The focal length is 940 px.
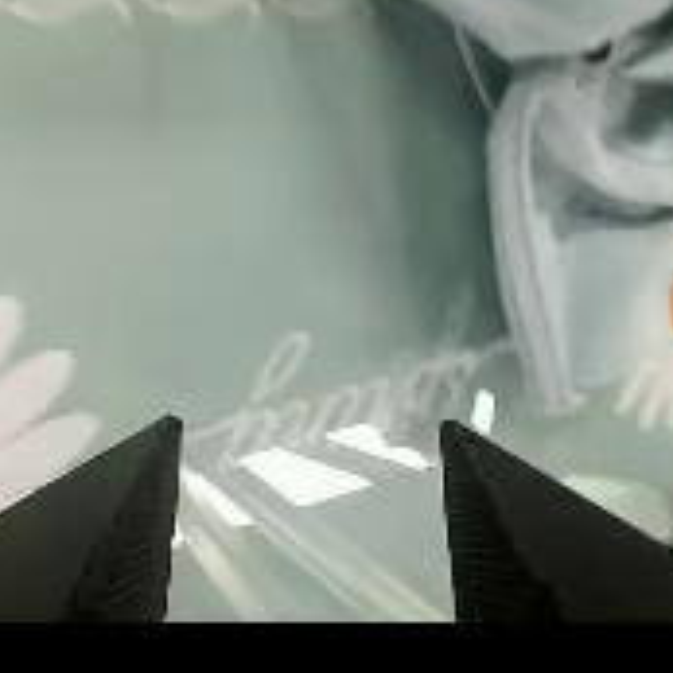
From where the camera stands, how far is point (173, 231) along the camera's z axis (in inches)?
9.35

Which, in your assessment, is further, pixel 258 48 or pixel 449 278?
pixel 449 278

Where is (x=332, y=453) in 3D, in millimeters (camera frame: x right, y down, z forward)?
(-1, 36, 289)

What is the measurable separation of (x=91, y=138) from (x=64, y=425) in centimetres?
7.1

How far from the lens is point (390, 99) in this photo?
0.879 feet

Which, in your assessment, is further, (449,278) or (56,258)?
(449,278)

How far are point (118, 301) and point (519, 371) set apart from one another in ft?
0.515

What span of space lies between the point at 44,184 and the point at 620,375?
0.791ft

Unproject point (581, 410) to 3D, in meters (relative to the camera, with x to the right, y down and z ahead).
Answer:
(0.095, 0.029, 0.363)

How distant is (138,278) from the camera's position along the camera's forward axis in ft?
0.770

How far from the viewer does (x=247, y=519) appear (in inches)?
10.83

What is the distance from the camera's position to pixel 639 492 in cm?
40.3

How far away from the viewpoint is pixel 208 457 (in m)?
0.261

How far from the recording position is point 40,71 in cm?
20.9

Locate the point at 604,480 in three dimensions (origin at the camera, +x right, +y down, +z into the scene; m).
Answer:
(0.110, 0.059, 0.384)

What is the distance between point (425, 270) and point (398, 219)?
2.1 cm

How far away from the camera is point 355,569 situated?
309 millimetres

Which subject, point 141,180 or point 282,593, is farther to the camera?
point 282,593

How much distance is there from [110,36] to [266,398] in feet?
0.352

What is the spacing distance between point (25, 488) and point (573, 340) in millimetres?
198

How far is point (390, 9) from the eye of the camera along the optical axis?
0.259m
